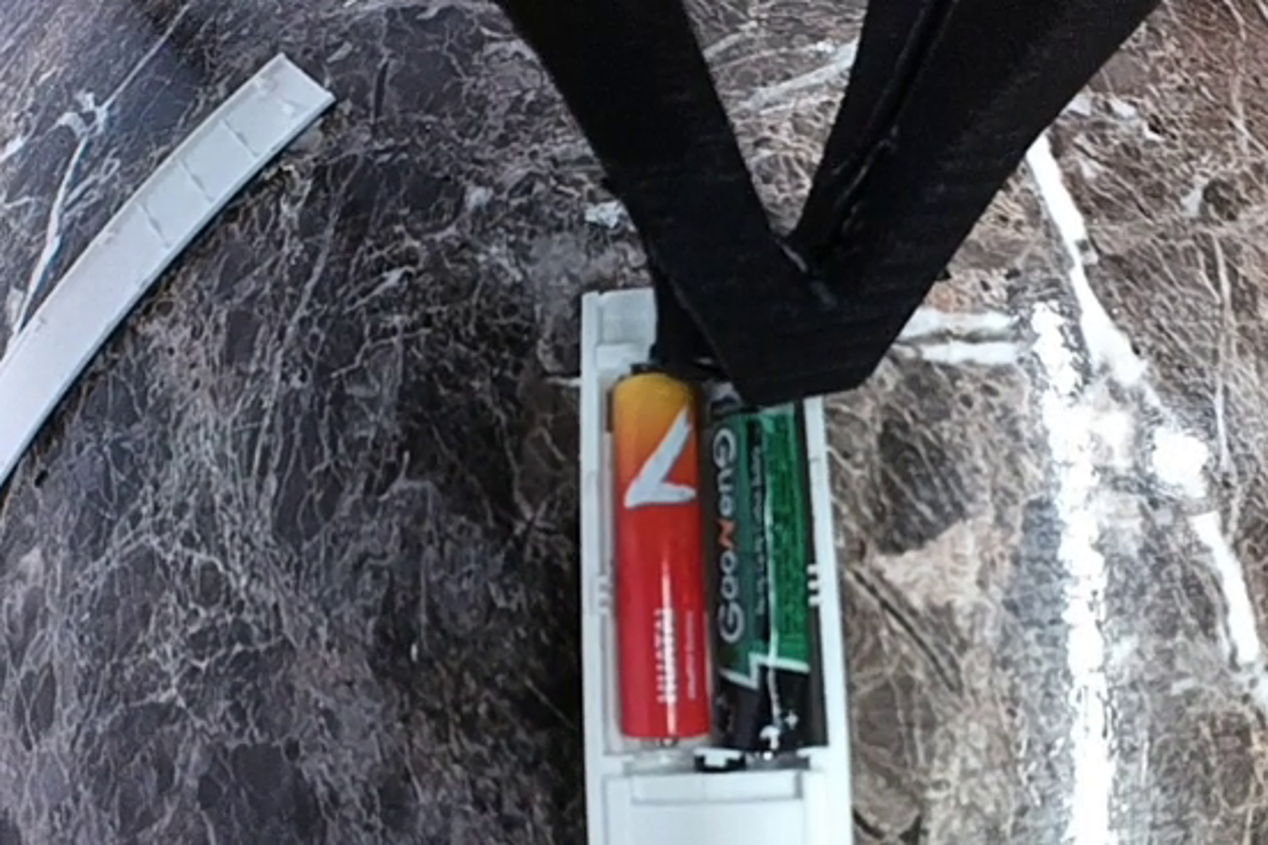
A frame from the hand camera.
(1) Depth of the dark green battery at (x=767, y=691) from the viewer, in inches?
Solution: 3.3
(2) how long the red battery at (x=654, y=410) is, in inches?
Solution: 1.7
(3) Need depth of the red battery at (x=654, y=410) from the camera. Measure in inches.
Solution: 3.6
